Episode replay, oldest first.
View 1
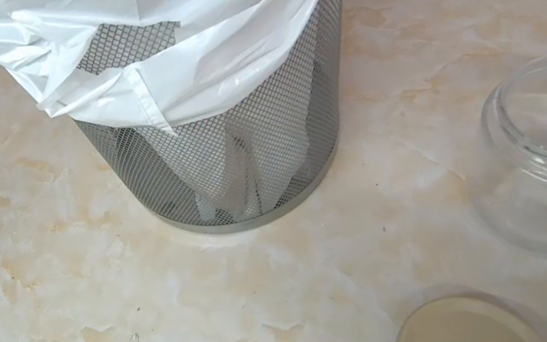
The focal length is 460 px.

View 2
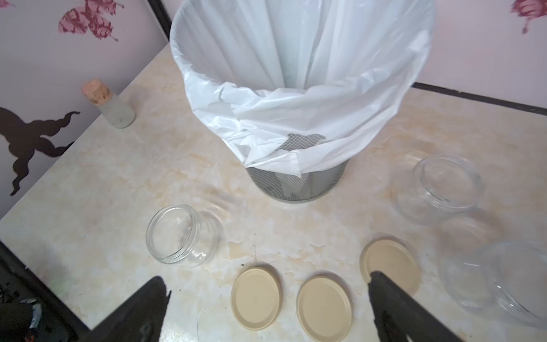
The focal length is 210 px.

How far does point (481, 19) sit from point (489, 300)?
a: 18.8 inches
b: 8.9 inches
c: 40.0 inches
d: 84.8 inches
a

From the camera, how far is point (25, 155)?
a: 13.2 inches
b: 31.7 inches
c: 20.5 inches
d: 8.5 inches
c

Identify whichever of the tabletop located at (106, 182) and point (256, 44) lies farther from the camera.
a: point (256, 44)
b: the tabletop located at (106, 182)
b

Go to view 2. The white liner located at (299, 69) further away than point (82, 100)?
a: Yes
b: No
b

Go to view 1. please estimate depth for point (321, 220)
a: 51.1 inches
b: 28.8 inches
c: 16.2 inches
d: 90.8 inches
c

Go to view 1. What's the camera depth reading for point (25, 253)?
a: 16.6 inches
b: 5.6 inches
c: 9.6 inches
a

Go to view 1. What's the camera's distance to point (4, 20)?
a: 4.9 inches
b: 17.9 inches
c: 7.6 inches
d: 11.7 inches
c

